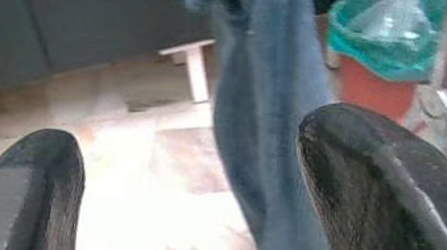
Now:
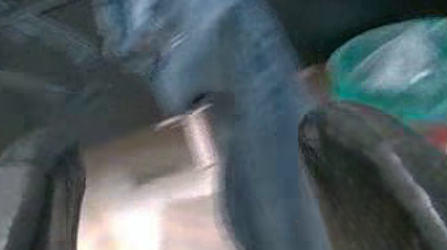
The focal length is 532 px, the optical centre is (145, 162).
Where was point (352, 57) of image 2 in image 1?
[352, 9]
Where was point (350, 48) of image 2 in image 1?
[351, 1]
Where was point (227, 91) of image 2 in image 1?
out of view
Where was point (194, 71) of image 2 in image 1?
out of view
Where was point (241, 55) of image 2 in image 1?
out of view
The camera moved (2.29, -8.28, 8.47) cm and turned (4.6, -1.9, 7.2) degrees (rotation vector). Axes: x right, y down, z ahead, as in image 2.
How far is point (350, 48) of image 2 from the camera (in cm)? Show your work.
Match in image 1: (351, 1)
Lens distortion: small
With the camera's turn undone = (351, 1) rotated by (-4.6, 1.9, -7.2) degrees = (348, 20)
Shift in y = 20 - 48 = -28 px
Pixels from centre = 20 - 162 = -142 px
Depth = (focal length * move down - pixels from centre * move ahead) / shift = (532 * (-8.28) - (-142) * 8.47) / (-28) = (-4404.96 - (-1202.74)) / (-28) = -3202.22 / (-28) = 114.4 cm
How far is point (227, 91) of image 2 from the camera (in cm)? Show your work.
Match in image 1: out of view, so can't triangulate
Depth ~ 46.1 cm
